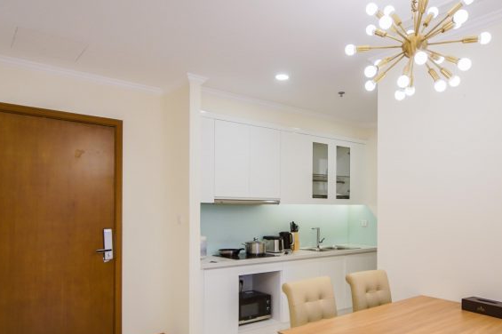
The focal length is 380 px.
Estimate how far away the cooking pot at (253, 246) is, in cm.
456.2
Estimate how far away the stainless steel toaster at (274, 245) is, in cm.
480.1
